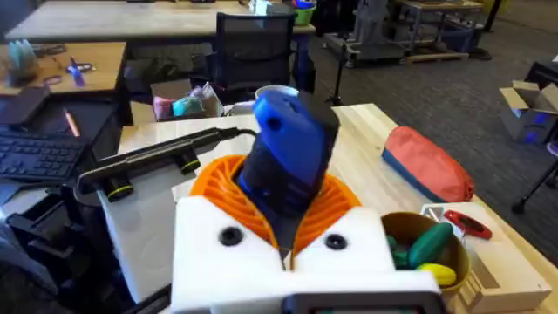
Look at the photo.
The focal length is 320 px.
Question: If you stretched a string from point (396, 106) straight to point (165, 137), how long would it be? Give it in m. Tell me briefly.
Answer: From point (396, 106) to point (165, 137) it is 2.70 m.

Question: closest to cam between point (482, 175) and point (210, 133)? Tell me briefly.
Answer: Of point (482, 175) and point (210, 133), nearest the camera position is point (210, 133).

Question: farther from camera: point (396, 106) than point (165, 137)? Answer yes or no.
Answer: Yes

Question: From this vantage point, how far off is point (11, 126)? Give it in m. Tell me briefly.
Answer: Point (11, 126) lies at roughly 0.77 m from the camera.

